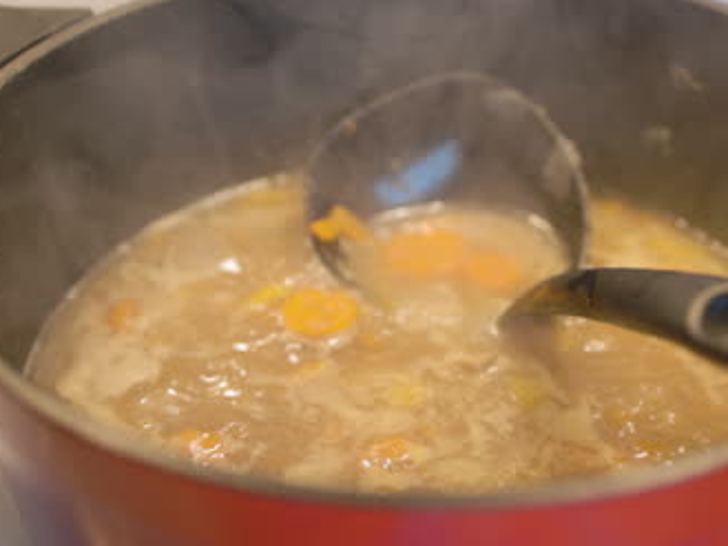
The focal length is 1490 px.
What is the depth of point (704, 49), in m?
0.443
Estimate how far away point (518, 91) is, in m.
0.486
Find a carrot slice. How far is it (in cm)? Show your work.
Position in the image: (423, 253)
Endpoints: (383, 257), (465, 250)
Span in pixels = √((465 − 383)² + (257 − 250)²) = 82 px
Real span ≈ 2.6 cm
Depth = focal length × real span ÷ span in pixels = 1490 × 2.6 ÷ 82 = 47.2 cm
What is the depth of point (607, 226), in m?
0.485
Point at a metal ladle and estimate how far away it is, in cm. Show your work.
Position in the image: (448, 160)
Endpoints: (308, 164), (578, 158)
Span in pixels = √((578 − 308)² + (164 − 158)²) = 270 px
Real span ≈ 8.8 cm
Depth = focal length × real span ÷ span in pixels = 1490 × 8.8 ÷ 270 = 48.6 cm
